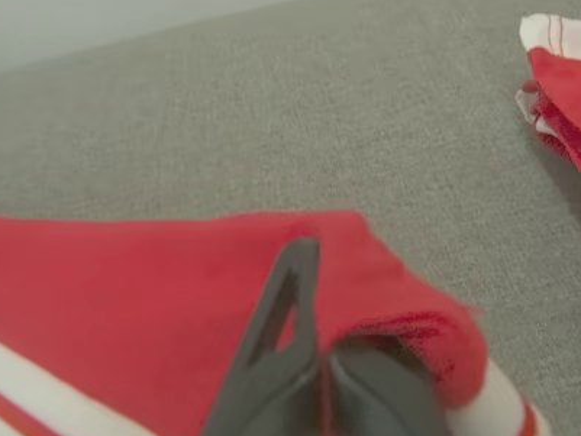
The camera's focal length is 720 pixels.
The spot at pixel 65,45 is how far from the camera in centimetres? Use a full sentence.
The spot at pixel 65,45 is at a depth of 57.4 cm.
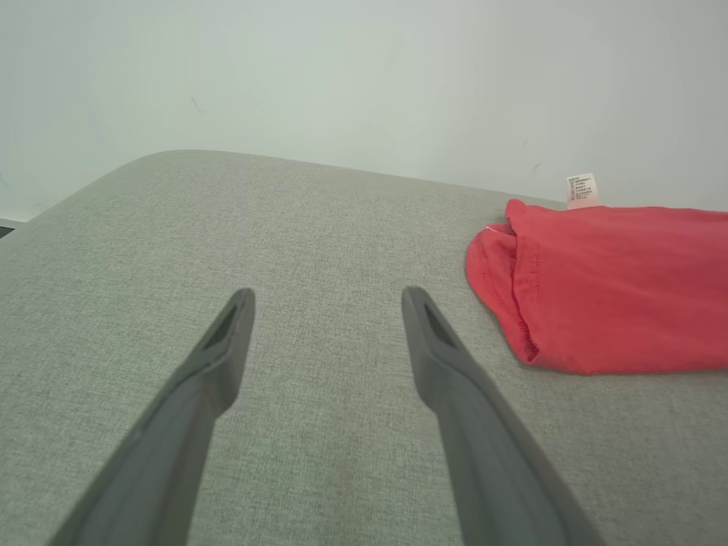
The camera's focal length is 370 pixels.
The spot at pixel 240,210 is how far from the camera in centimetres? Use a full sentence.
The spot at pixel 240,210 is at a depth of 32.7 cm.
